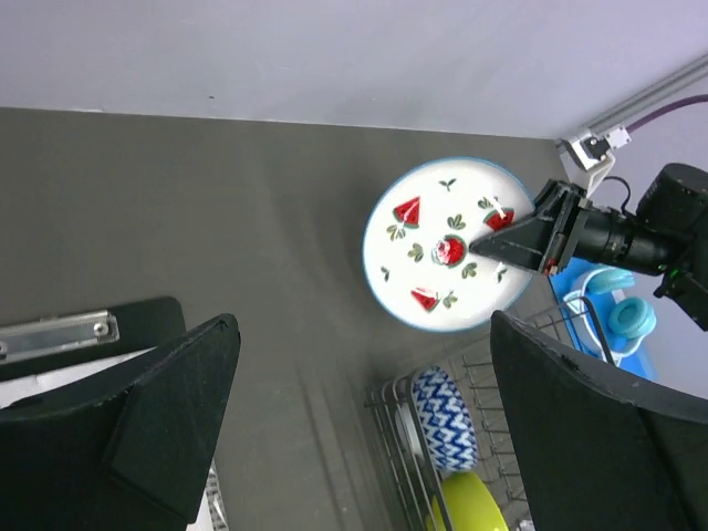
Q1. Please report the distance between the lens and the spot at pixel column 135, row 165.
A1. Depth: 45.1 cm.

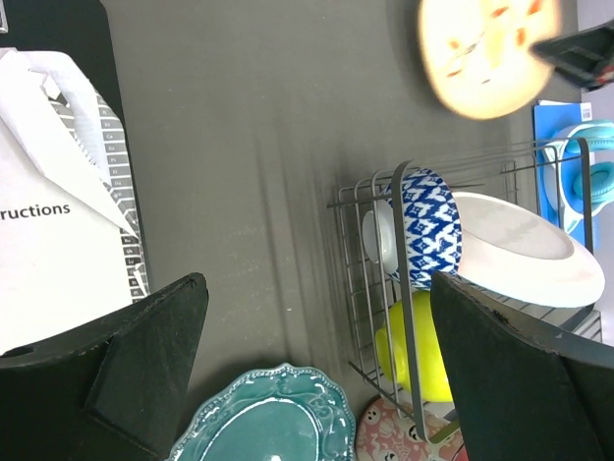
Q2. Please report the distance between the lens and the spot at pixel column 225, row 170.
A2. Depth: 33.3 cm.

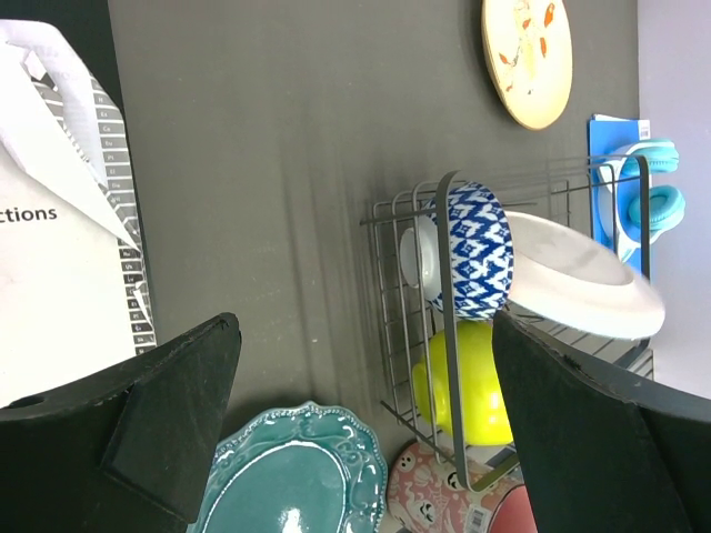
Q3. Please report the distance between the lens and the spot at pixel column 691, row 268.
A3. Depth: 82.7 cm.

